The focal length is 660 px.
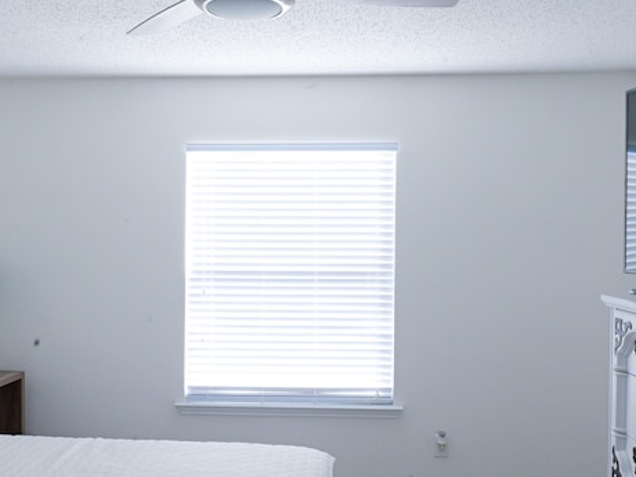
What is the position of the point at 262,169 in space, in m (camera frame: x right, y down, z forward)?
(-0.33, -0.40, 3.86)

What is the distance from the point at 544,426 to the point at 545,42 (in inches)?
82.2

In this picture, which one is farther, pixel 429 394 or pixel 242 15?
pixel 429 394

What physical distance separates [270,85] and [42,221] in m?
1.57

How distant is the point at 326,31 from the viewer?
3057mm

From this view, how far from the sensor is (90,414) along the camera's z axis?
3882mm

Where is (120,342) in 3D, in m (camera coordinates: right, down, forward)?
(-1.16, 0.61, 3.88)

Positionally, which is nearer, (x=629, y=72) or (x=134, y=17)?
(x=134, y=17)

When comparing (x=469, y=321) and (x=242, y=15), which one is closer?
(x=242, y=15)

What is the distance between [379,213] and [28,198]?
2.07m

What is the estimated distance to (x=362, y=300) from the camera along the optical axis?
3.85m

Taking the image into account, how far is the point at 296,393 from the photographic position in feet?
12.6

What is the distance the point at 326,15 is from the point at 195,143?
131 cm

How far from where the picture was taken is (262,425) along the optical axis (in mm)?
3845

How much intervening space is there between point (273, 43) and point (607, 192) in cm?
204

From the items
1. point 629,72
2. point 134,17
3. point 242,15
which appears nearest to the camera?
point 242,15

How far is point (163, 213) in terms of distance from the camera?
386cm

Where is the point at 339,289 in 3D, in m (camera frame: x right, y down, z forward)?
(0.12, 0.30, 3.85)

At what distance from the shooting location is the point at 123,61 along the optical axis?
3.54 m

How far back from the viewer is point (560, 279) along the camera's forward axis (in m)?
3.79

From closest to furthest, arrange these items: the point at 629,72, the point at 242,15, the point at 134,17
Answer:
the point at 242,15, the point at 134,17, the point at 629,72

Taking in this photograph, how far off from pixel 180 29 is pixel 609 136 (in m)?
2.40

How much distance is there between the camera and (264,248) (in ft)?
12.7
